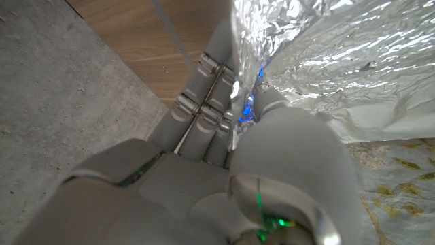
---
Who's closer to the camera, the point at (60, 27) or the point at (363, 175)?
the point at (60, 27)

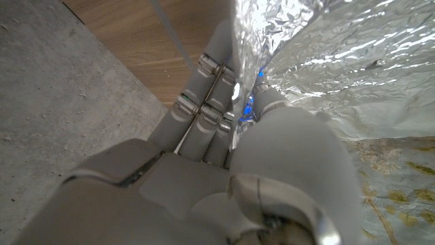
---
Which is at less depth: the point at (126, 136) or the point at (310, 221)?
the point at (310, 221)

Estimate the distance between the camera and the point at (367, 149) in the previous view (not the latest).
approx. 449 mm

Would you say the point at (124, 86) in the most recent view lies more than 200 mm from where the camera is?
yes

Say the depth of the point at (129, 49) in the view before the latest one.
approx. 421 mm

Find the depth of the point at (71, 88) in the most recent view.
approx. 366 mm

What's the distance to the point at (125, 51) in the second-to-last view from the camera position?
approx. 432 mm

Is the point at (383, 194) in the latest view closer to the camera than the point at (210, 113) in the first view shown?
no

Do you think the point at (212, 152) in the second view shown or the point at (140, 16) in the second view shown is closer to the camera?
the point at (212, 152) in the second view shown

